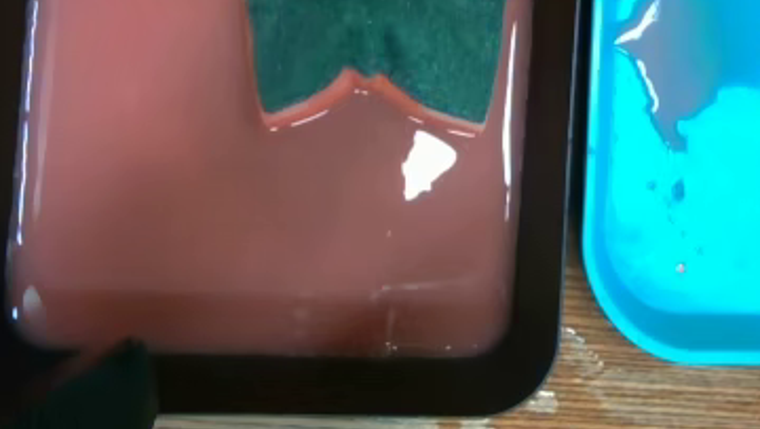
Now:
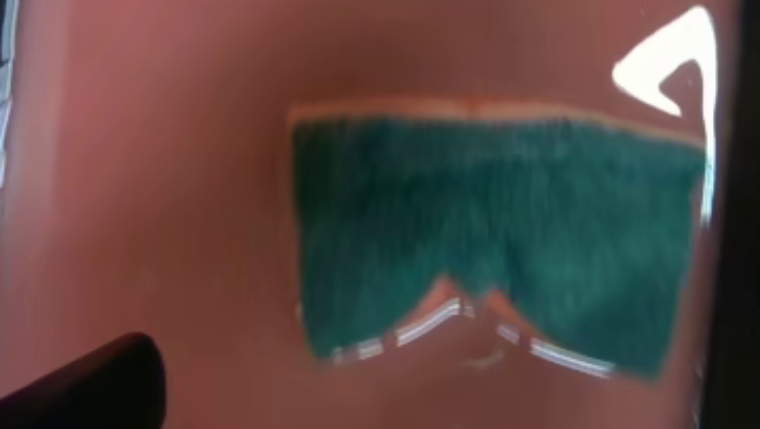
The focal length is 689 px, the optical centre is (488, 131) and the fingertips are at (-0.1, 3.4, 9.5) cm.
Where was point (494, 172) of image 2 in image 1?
out of view
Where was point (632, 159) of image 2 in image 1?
out of view
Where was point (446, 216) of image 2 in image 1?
[345, 12]
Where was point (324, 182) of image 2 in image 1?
out of view
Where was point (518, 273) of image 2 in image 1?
[391, 48]
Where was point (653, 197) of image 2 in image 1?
[477, 4]
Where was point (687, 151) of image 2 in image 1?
out of view
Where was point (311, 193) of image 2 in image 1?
[258, 2]
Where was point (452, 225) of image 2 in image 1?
[349, 17]
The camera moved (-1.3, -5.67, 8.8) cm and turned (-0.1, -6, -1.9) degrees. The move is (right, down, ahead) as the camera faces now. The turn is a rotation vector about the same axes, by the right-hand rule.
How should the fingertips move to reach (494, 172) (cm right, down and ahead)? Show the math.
Match in image 1: out of view, so can't triangulate
Depth by eye ≈ 13.9 cm
Right of the camera = (x − centre x) × depth / focal length = (494 − 488) × 13.9 / 689 = 0.1 cm
Down from the camera = (y − centre y) × depth / focal length = (172 − 131) × 13.9 / 689 = 0.8 cm
From the fingertips = (right, down, depth) − fingertips = (0.1, 0.8, 13.9) − (-0.1, 3.4, 9.5) = (0.2, -2.6, 4.4) cm
Between the fingers? no
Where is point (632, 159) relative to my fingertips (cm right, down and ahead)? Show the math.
Match in image 1: out of view, so can't triangulate
Depth by eye ≈ 14.3 cm
Right of the camera = (x − centre x) × depth / focal length = (632 − 488) × 14.3 / 689 = 3.0 cm
Down from the camera = (y − centre y) × depth / focal length = (159 − 131) × 14.3 / 689 = 0.6 cm
From the fingertips = (right, down, depth) − fingertips = (3.0, 0.6, 14.3) − (-0.1, 3.4, 9.5) = (3.1, -2.8, 4.8) cm
Between the fingers? no
